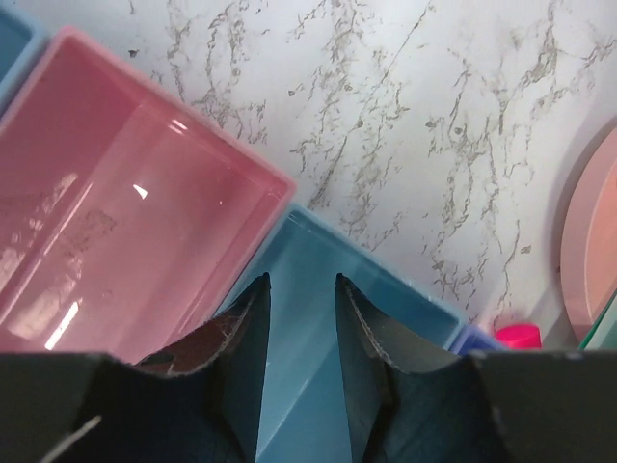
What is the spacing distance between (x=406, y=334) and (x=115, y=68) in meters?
0.157

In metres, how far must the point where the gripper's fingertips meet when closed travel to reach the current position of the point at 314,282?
0.042

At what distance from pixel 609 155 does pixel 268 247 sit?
0.180 meters

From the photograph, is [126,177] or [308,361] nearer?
[126,177]

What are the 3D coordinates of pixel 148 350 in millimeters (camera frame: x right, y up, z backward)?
(-75, -56, -177)

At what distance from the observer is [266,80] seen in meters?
0.176

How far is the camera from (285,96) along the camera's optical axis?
0.179 metres

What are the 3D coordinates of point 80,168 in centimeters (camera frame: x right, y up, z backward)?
(-9.8, 2.8, -16.2)

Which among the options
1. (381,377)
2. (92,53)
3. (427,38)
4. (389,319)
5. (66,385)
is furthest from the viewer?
(427,38)

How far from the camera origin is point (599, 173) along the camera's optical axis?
191 mm

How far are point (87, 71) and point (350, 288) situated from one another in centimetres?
14.2

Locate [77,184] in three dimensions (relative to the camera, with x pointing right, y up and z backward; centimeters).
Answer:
(-10.0, 2.1, -16.3)

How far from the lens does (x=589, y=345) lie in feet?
0.624

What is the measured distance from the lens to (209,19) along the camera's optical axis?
0.168m

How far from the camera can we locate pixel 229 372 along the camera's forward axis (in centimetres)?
6.9

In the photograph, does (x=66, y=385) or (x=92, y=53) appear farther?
(x=92, y=53)

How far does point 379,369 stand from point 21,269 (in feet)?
0.551

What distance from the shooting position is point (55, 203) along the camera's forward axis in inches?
6.41

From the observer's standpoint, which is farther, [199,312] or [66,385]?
[199,312]

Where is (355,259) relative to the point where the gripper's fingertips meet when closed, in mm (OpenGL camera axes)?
(27, 7, -46)

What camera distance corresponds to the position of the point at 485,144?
0.202m

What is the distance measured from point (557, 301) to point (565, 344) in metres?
0.029

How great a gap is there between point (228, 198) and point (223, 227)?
1.4 cm

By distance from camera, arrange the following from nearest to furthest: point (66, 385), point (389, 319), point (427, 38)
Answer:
point (66, 385) → point (389, 319) → point (427, 38)

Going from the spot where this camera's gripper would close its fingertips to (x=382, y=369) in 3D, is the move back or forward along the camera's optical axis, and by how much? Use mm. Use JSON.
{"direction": "back", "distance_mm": 83}

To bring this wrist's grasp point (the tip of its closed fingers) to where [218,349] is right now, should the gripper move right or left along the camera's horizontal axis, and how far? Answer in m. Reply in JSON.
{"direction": "left", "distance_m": 0.017}

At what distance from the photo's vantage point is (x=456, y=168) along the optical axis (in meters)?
0.201
